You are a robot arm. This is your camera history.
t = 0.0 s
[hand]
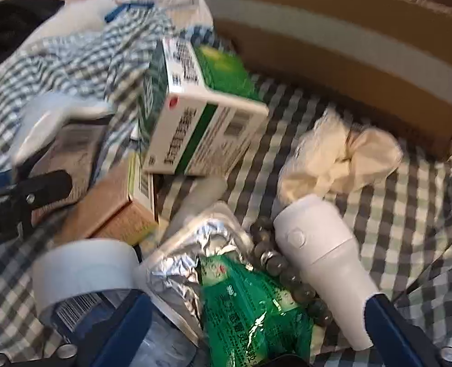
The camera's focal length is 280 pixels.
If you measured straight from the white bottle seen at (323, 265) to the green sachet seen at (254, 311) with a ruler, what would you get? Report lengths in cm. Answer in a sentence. My estimate is 4.3 cm.
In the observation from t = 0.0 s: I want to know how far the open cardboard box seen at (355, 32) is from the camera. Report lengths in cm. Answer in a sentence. I'd say 14.5 cm.
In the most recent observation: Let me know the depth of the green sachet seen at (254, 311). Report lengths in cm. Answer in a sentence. The camera is 13.1 cm from the green sachet seen at (254, 311).
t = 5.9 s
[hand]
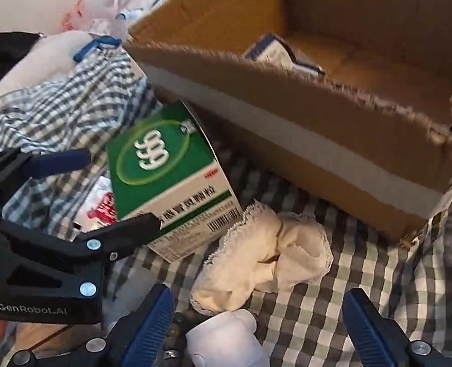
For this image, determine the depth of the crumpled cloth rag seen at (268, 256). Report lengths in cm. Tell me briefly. Roughly 17.2 cm.
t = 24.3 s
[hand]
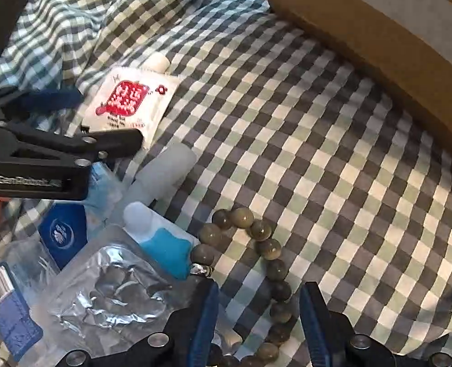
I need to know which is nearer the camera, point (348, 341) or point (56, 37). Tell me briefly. Point (348, 341), I think.
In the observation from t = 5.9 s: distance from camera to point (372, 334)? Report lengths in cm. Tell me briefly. Looks like 7.0 cm.
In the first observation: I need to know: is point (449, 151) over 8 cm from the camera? yes
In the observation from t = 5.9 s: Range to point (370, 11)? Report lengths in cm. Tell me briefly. Roughly 23.5 cm.
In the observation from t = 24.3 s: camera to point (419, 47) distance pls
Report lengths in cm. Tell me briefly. 10.5 cm from the camera.
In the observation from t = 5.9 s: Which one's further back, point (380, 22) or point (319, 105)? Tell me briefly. Point (380, 22), by depth.
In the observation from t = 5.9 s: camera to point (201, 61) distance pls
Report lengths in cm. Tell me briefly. Approximately 14.4 cm.
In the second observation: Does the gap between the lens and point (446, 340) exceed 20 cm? no
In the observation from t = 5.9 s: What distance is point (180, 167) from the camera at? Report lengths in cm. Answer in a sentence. The camera is 16.5 cm from point (180, 167).
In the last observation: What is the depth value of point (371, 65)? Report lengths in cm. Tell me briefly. Approximately 15.5 cm.
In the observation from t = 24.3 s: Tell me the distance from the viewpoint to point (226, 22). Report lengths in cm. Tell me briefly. About 22.7 cm.
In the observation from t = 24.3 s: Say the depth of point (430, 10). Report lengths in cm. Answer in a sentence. Point (430, 10) sits about 8.0 cm away.
